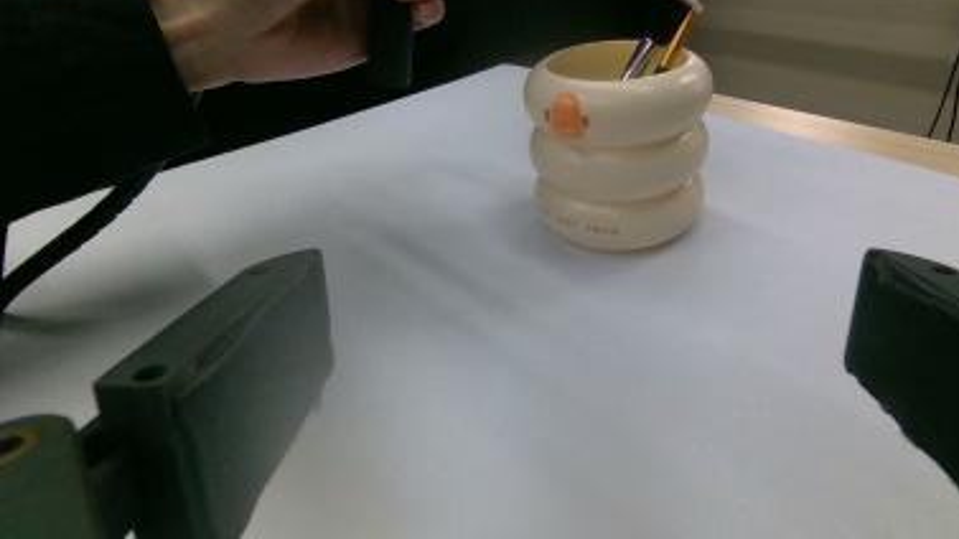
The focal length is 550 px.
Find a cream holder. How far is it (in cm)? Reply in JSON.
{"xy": [619, 133], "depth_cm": 27.2}
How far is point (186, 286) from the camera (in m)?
0.334
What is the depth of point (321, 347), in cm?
8.7
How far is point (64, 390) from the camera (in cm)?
26.6
